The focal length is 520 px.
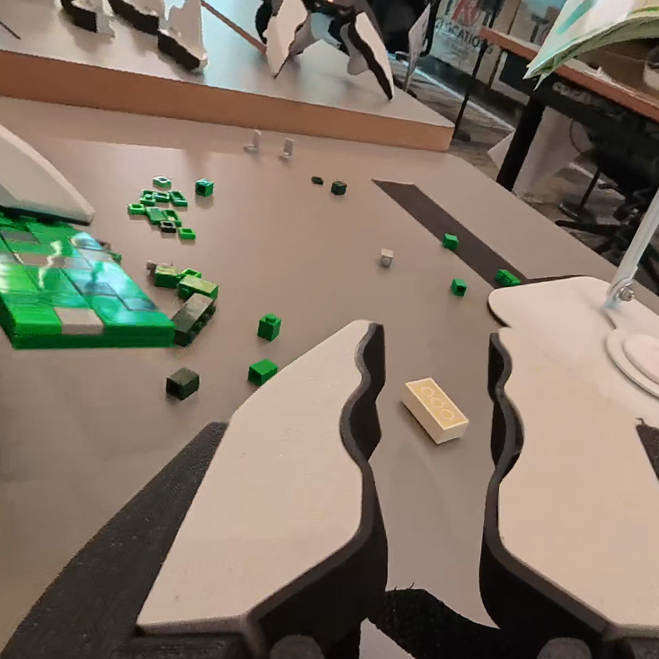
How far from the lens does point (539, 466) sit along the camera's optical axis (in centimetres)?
7.7

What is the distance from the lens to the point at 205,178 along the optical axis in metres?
0.41

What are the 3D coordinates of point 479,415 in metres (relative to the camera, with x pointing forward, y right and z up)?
(0.251, 0.079, -0.045)

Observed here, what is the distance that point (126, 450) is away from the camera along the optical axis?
0.20 m

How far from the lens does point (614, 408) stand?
87 mm

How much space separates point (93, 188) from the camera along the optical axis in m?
0.36

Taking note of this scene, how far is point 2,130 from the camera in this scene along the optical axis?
183 mm

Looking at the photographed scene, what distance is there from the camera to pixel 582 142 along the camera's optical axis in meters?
2.19

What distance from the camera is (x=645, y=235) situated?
13.08 inches

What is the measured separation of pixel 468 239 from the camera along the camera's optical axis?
437 millimetres
